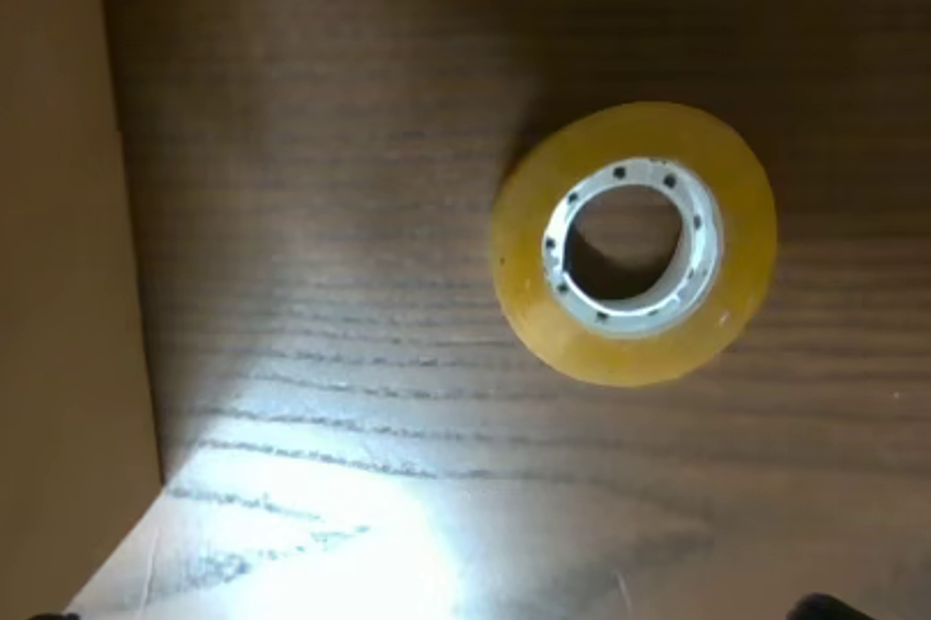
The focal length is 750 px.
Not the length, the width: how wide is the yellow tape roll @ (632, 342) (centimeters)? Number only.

5.4

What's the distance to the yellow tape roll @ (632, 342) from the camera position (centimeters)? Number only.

15.1

